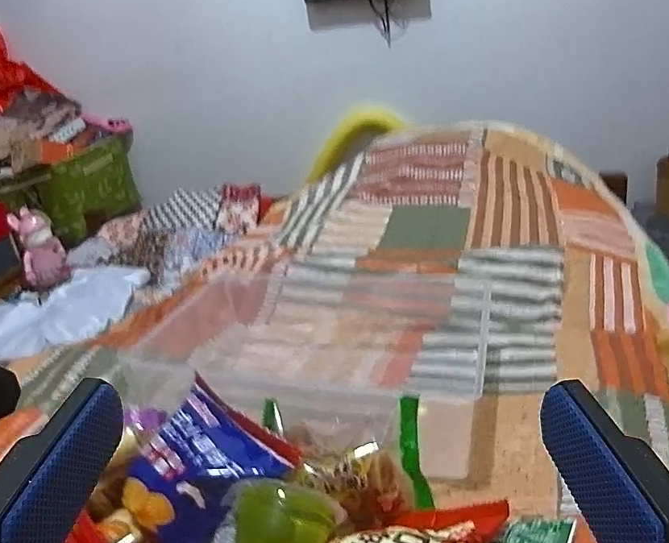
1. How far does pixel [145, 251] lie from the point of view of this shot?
1.184 m.
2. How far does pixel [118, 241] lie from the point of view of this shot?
1.252 m.
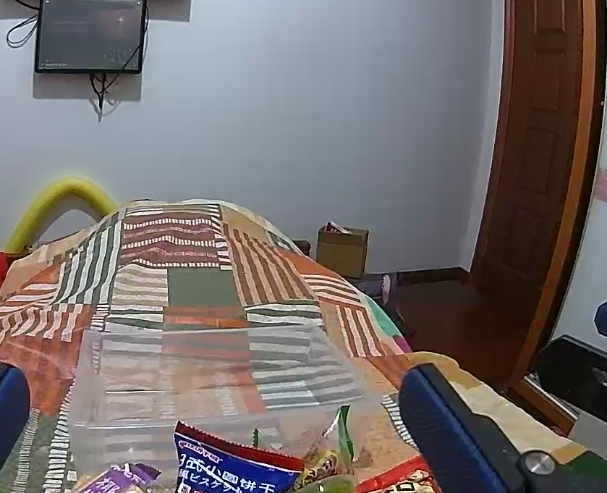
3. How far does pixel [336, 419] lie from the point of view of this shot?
0.344 m.
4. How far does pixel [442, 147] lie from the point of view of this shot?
2.271 m.
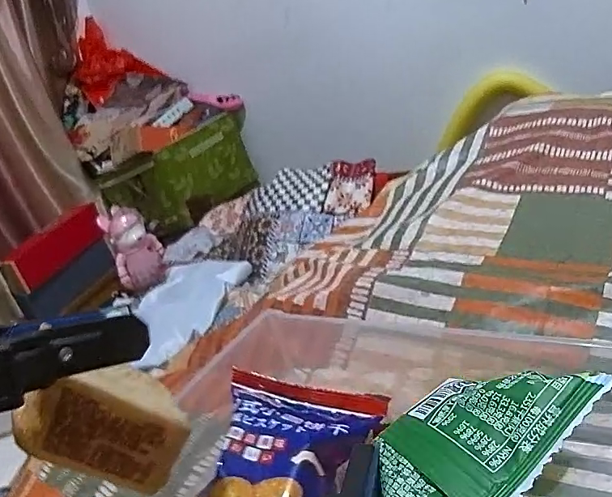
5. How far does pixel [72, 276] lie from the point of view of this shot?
1.162 m.
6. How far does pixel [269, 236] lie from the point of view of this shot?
1.112 m.
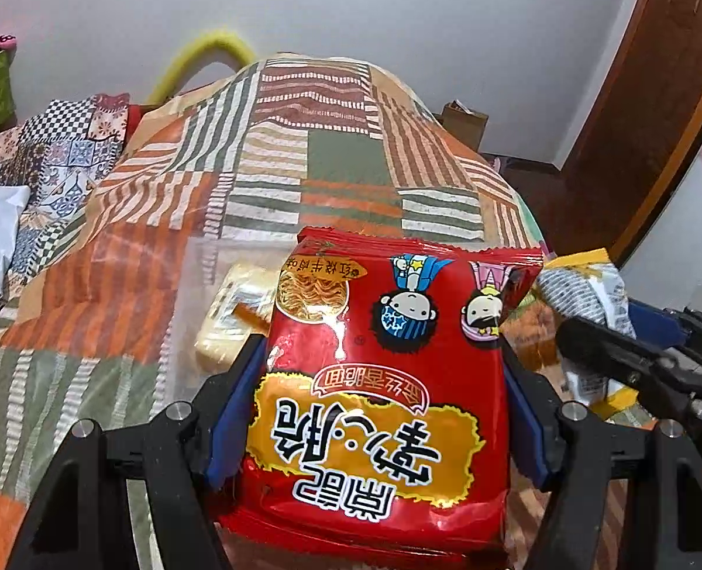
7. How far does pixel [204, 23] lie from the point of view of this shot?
1.027 m.
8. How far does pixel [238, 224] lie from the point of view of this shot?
0.344 m.
